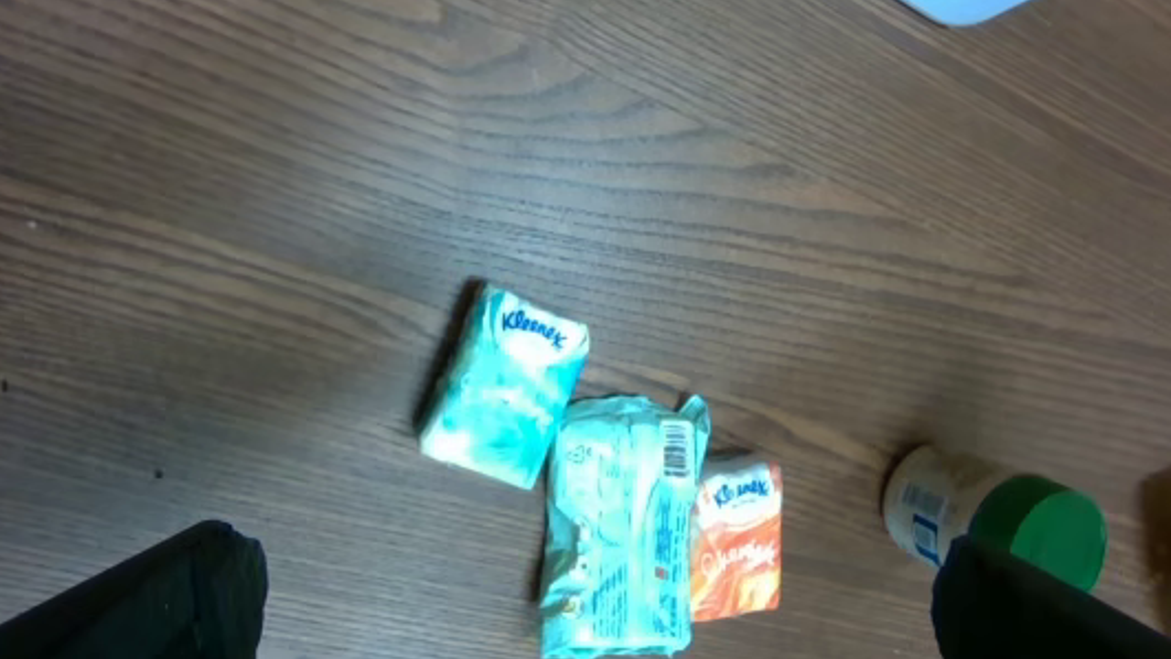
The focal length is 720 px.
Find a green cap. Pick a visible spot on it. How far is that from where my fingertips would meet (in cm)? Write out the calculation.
Where the fingertips would meet: pixel (584, 564), depth ≈ 9.5 cm
Green cap: pixel (1037, 519), depth ≈ 32.2 cm
Ahead = object depth - fingertip depth = 32.2 - 9.5 = 22.7 cm
Right of the fingertips ≈ 20.4 cm
Down from the fingertips ≈ 6.1 cm
Total distance = √(ahead² + right² + down²) = √(22.7² + 20.4² + 6.1²) = 31.1 cm
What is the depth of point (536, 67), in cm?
31.5
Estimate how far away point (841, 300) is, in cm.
38.2
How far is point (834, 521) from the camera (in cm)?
39.7
